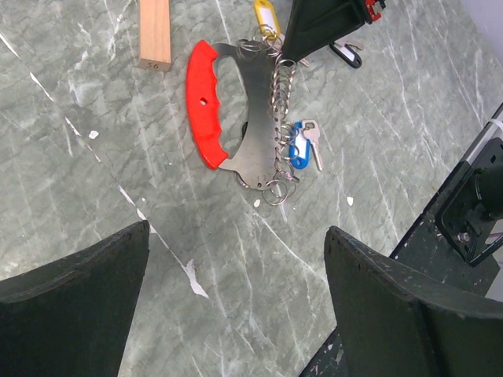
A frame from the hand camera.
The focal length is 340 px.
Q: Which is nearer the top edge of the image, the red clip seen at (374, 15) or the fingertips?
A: The red clip seen at (374, 15).
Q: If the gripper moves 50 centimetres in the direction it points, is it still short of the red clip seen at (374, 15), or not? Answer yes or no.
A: No.
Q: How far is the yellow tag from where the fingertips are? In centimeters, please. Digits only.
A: 27.2
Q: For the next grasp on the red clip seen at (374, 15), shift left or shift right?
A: right
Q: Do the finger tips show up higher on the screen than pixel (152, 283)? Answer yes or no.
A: Yes.
